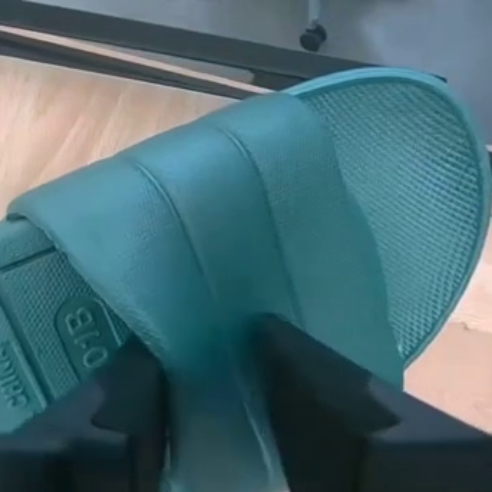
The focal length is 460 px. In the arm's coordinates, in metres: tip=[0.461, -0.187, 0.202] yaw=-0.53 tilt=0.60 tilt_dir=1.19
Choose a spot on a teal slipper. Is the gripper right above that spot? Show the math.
Teal slipper: at (224, 258)
Spot straight below the gripper: (226, 337)
Gap right in the image ≈ 0.000 m
Gap up in the image ≈ 0.014 m
Image right, in the arm's axes = (cos(yaw), sin(yaw)) = (cos(-0.53), sin(-0.53)) = (0.863, -0.506)
Image up, in the arm's axes = (-sin(yaw), cos(yaw)) = (0.506, 0.863)
Move = gap right · image right + gap up · image up = 0.000 · (0.863, -0.506) + 0.014 · (0.506, 0.863) = (0.007, 0.012) m
New position = tip + move = (0.461, -0.187) + (0.007, 0.012) = (0.468, -0.175) m
Distance to move = √(0.007² + 0.012²) = 0.014 m
Lined up (within 0.02 m)? 0.014 < 0.02, so yes
